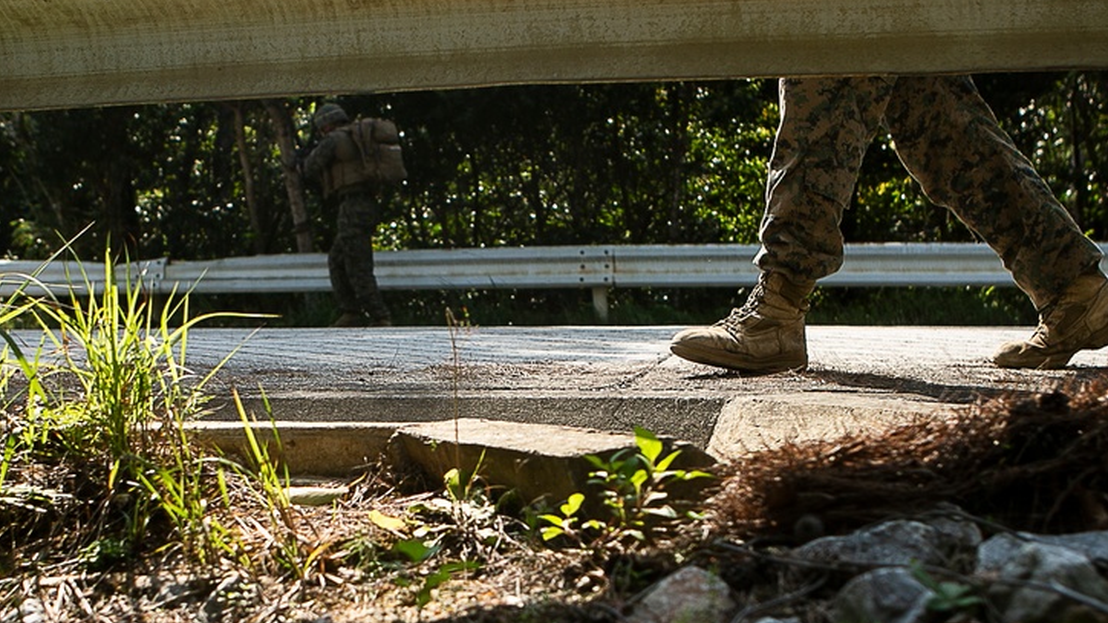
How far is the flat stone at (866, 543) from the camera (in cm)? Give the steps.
Edges: (792, 551), (937, 542)
Real size ≈ 26.0 cm
Size in the image = sqrt((937 - 792)^2 + (551 - 542)^2) = 145 px
Focal length ≈ 1470 px
Depth = focal length * real size / size in the image = 1470 * 26.0 / 145 = 263.6 cm
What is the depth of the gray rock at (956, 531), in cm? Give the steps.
Edges: (929, 529), (980, 529)
Real size ≈ 9.1 cm
Size in the image = 980 - 929 = 51 px
Depth = focal length * real size / size in the image = 1470 * 9.1 / 51 = 262.3 cm
